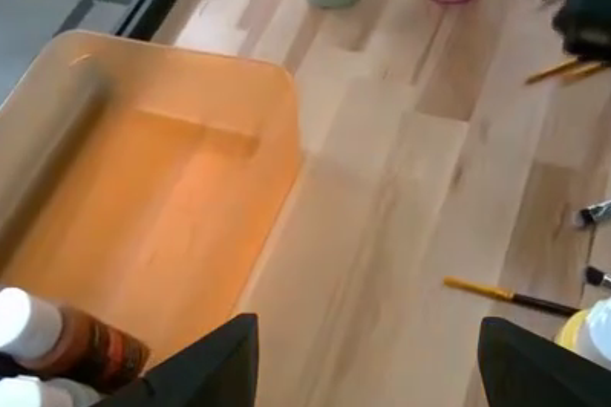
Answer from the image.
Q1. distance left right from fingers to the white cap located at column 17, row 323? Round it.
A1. left 14 cm

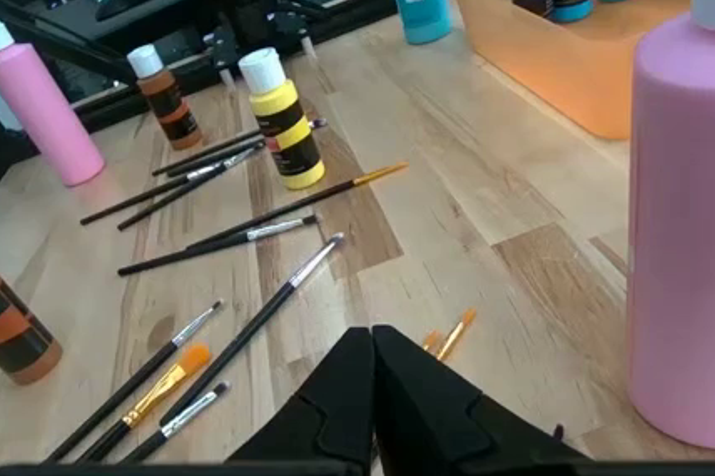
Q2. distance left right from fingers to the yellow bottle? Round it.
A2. left 5 cm

